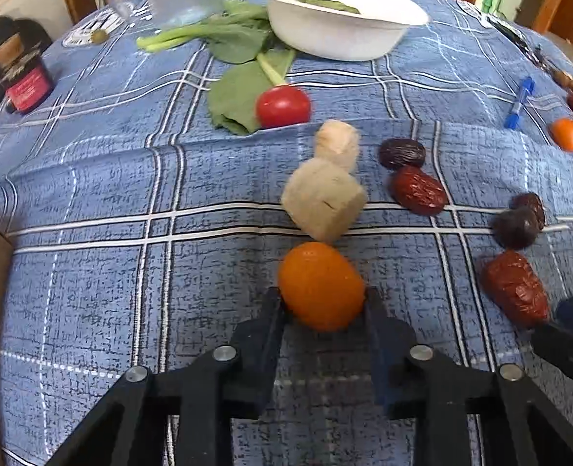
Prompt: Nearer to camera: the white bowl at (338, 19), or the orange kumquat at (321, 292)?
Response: The orange kumquat.

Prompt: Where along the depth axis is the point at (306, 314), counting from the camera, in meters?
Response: 0.106 meters.

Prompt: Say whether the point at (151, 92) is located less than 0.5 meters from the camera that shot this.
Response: Yes.

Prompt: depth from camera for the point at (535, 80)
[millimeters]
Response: 218 millimeters.

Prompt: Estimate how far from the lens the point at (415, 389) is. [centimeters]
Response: 6.5 centimeters.

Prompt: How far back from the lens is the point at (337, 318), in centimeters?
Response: 10.6 centimeters.

